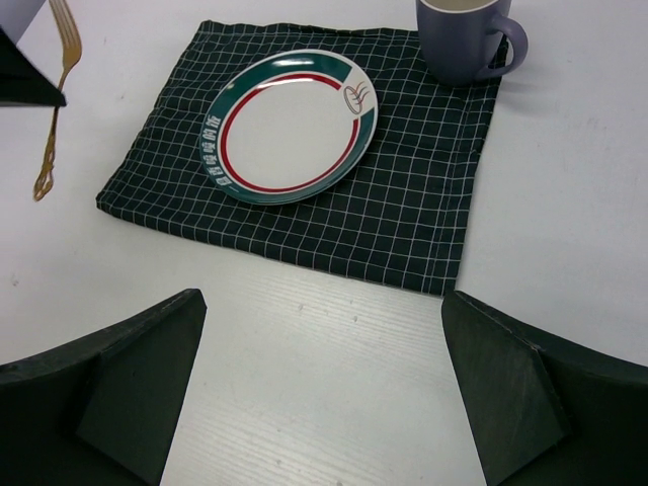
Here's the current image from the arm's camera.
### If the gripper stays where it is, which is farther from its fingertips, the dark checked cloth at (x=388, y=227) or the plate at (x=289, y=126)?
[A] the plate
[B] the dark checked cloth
[A] the plate

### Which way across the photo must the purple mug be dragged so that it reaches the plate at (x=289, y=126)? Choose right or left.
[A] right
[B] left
[B] left

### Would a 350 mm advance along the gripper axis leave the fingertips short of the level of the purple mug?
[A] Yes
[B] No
[B] No

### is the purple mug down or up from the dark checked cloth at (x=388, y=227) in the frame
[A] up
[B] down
[A] up

